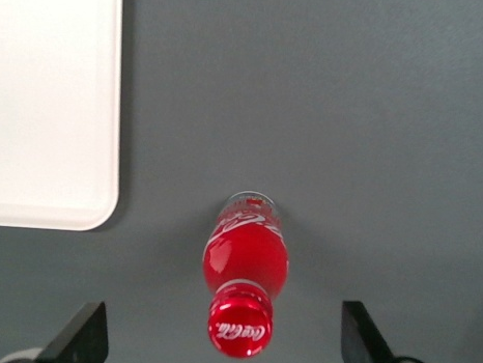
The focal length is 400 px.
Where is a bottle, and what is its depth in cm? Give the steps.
Location: (246, 258)
Opposite edges: (204, 274), (286, 274)
Apparent size = 286 - 204 = 82 px
True size ≈ 4.6 cm
Distance = focal length * true size / apparent size = 400 * 4.6 / 82 = 22.4 cm
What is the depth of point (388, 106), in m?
0.336
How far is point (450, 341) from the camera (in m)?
0.363
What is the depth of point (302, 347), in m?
0.363
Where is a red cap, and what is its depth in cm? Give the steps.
Location: (242, 308)
Opposite edges: (240, 282), (240, 357)
Apparent size = 357 - 282 = 75 px
True size ≈ 3.2 cm
Distance = focal length * true size / apparent size = 400 * 3.2 / 75 = 17.1 cm
